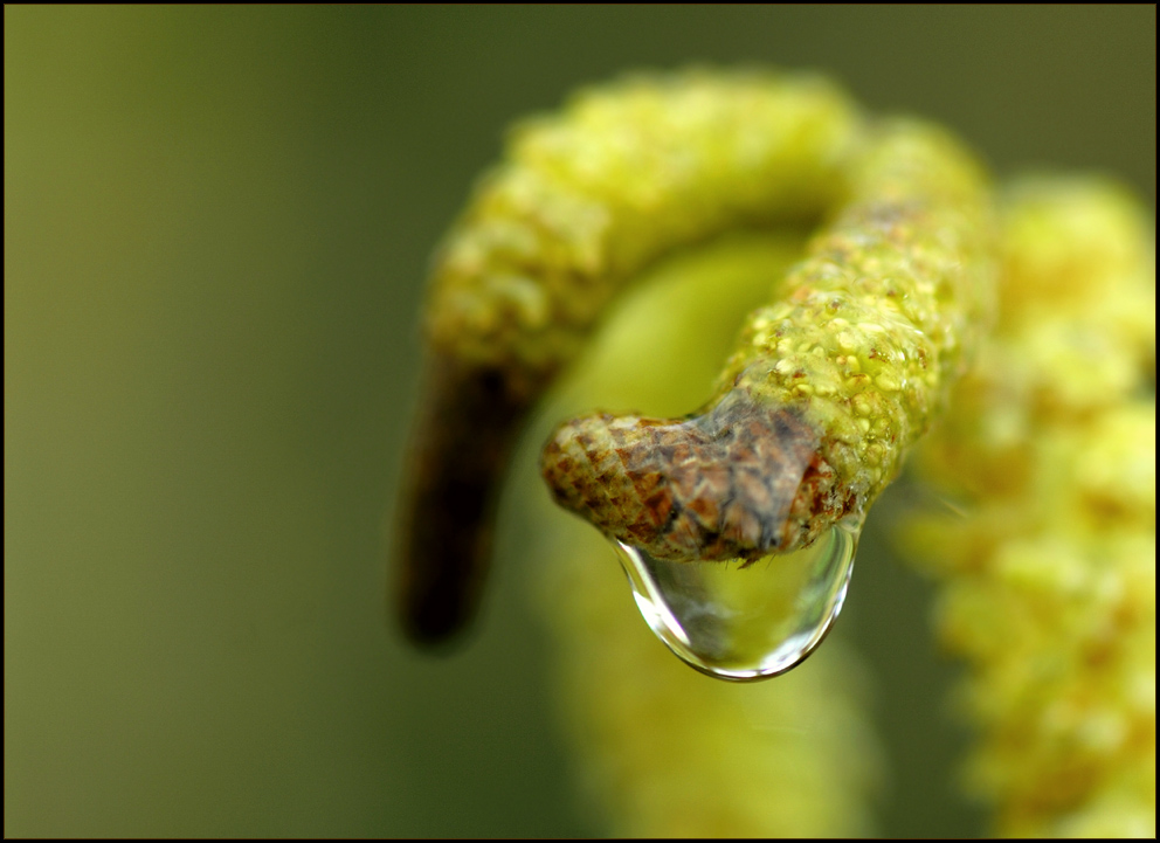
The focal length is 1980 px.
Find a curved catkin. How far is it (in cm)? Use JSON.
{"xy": [574, 268], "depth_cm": 5.1}
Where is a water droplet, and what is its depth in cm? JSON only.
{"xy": [746, 605], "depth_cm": 4.5}
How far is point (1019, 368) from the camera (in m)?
0.055
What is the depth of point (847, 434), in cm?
4.1
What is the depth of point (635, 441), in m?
0.041
